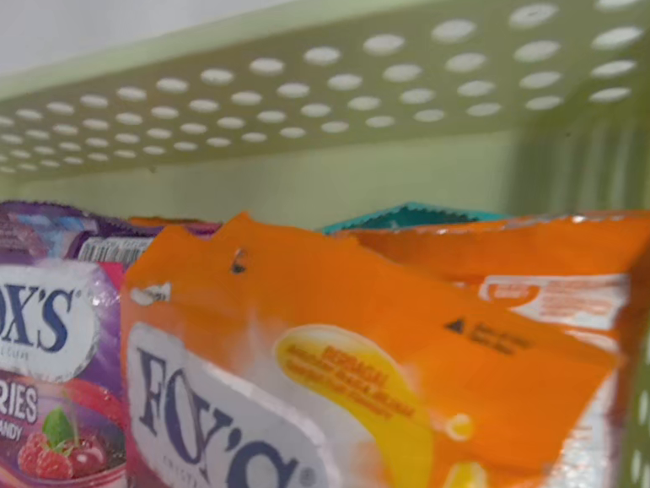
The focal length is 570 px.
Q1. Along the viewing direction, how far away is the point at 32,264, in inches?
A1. Around 7.0 in.

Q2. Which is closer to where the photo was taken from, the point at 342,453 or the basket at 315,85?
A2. That would be the point at 342,453.

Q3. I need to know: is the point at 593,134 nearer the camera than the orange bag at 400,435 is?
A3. No.

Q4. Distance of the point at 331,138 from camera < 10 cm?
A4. No.

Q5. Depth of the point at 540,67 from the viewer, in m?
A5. Around 0.155 m.

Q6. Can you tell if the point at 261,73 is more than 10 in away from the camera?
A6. No.

